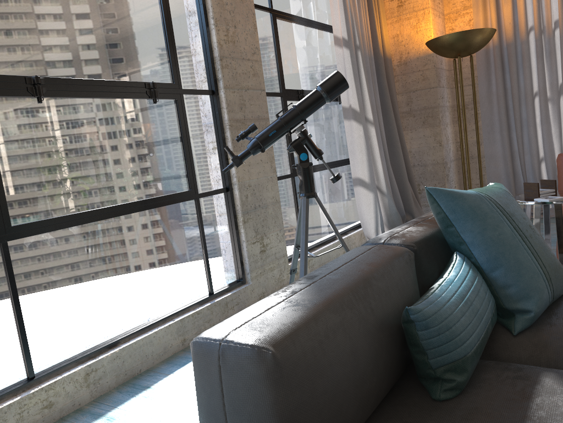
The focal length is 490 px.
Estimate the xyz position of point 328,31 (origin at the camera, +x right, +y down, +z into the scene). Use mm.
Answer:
(425, -1627, 4405)

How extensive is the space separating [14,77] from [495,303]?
6.76 feet

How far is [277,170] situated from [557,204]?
6.31ft

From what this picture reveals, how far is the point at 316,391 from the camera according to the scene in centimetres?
93

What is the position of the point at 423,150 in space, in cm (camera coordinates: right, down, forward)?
(154, -67, 530)

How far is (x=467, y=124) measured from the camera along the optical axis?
5.49m

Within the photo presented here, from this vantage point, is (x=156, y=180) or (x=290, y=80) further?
(x=290, y=80)

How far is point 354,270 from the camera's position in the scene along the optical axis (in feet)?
4.17

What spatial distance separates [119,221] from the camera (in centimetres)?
249

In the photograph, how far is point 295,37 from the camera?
13.0 feet

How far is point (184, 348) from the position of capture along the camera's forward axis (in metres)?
2.72

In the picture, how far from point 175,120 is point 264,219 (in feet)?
3.09

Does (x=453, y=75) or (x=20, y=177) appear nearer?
(x=20, y=177)

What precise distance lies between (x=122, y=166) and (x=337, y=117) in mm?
2482

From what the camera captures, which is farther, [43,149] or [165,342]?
[165,342]

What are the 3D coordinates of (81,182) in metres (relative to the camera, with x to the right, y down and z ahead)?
(-0.95, -0.14, 2.32)

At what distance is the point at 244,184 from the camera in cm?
323

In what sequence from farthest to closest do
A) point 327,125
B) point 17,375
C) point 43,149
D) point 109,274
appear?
point 327,125 > point 109,274 > point 43,149 > point 17,375

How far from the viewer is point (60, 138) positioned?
2242mm

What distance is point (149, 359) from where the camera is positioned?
253 centimetres

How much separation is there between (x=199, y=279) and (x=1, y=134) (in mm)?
1353

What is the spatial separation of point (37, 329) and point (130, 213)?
71 cm

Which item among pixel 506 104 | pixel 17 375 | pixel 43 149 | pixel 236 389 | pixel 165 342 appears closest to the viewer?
pixel 236 389
